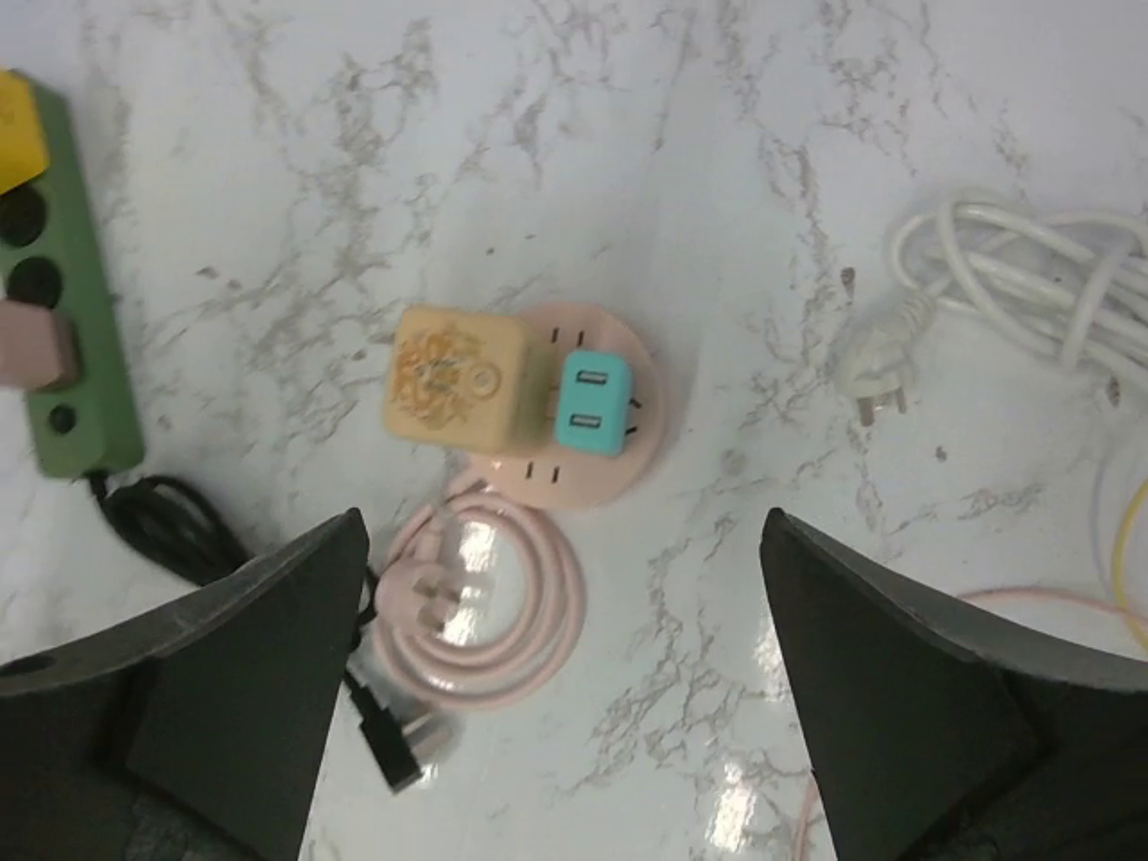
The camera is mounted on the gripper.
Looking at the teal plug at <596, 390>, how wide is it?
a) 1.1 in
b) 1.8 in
a
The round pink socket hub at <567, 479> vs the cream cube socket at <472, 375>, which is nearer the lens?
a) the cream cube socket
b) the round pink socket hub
a
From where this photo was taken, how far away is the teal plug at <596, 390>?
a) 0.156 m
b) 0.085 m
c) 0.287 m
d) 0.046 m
c
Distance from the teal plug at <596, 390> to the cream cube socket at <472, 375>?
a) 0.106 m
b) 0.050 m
b
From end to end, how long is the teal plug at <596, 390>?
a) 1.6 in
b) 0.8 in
a
